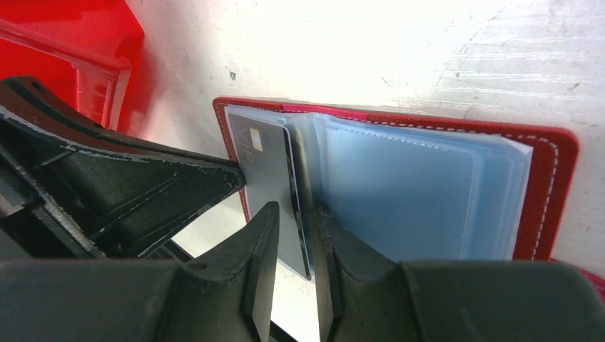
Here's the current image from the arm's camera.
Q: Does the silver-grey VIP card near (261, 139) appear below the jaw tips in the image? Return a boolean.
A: False.
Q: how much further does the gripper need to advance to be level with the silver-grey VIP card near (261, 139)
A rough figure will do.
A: ~1 inch.
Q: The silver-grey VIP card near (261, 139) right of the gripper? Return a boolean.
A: False
